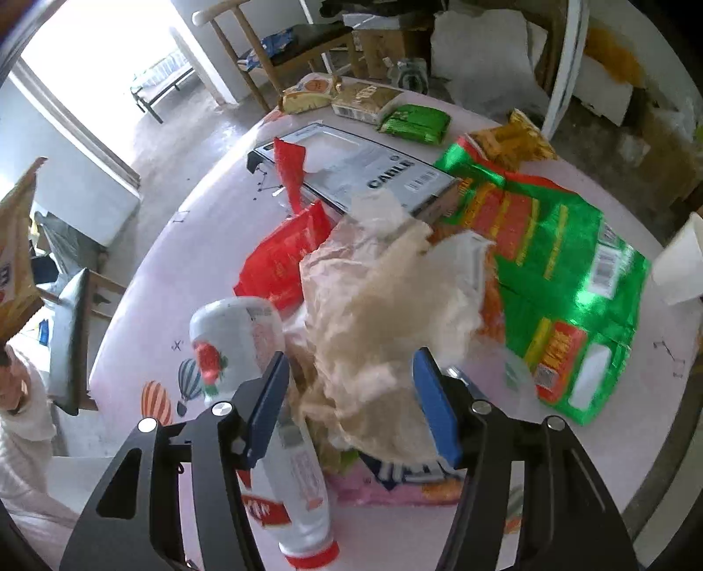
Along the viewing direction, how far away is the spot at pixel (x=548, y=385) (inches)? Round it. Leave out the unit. 6
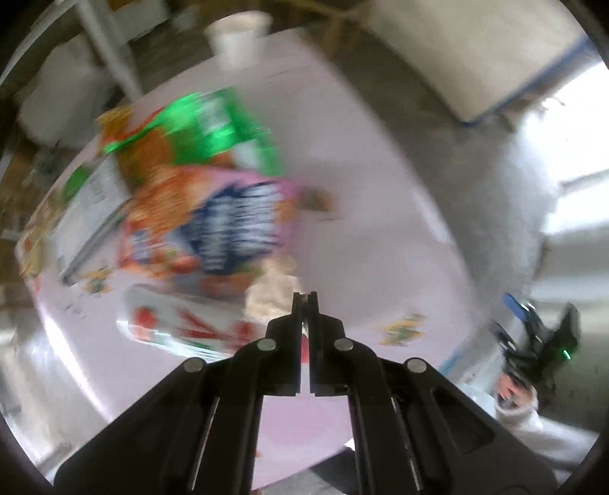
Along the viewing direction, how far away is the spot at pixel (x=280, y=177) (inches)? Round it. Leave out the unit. 11
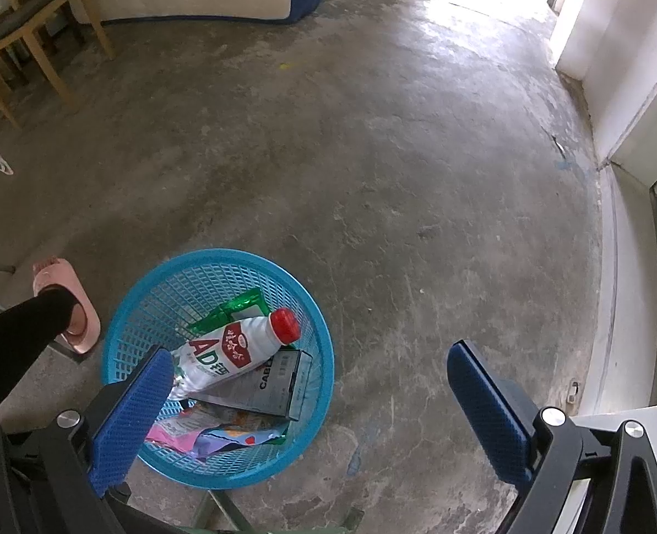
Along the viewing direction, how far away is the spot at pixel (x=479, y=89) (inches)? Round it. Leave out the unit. 31
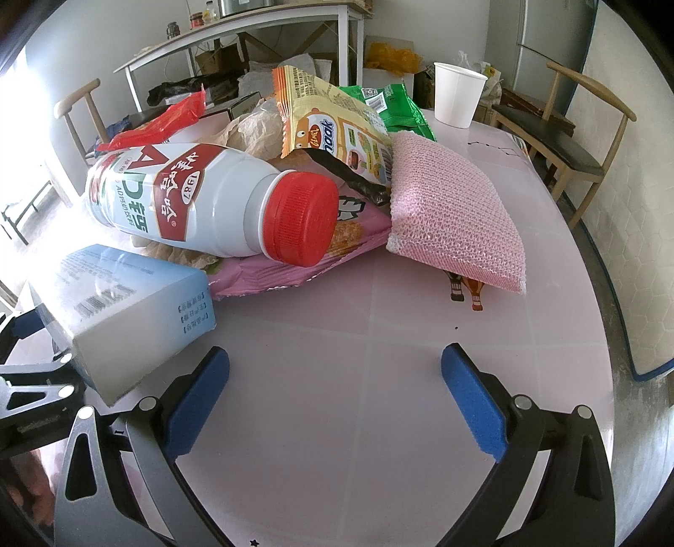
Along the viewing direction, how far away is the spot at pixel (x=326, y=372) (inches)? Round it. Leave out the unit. 4
